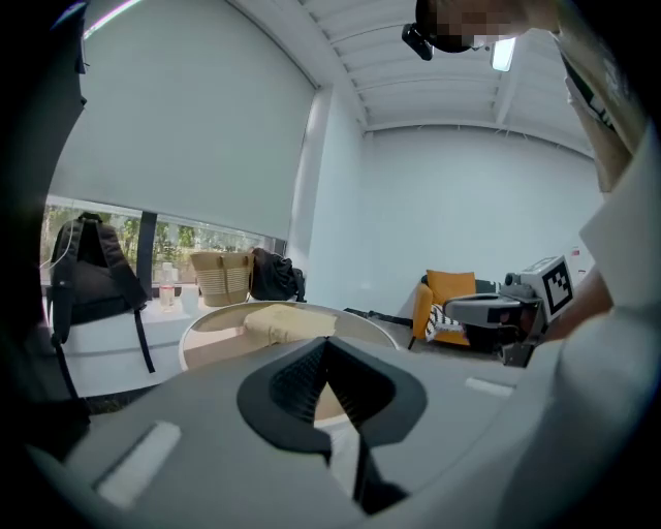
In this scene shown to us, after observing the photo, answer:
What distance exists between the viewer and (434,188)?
1.624 meters

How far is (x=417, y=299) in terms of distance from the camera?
1.260m

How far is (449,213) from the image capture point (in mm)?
1544

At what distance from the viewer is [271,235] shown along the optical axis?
1064mm

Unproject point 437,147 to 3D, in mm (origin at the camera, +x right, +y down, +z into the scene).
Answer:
(1467, -1570, 1575)

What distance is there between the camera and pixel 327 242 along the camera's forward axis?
1.351 m

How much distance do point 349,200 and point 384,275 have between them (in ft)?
3.245

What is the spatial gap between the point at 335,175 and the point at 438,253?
143.2 cm

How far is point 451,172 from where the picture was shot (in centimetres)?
151.1

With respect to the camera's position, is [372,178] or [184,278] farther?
[372,178]

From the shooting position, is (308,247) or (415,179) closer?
(308,247)

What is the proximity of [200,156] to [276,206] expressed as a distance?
58.6cm

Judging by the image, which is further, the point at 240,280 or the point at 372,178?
the point at 372,178

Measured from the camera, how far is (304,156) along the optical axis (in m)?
1.218

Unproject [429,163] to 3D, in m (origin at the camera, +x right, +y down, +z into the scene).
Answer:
(1.311, -1.302, 1.641)

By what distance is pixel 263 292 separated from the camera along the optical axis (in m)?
0.848

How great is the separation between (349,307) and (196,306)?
1.726 meters

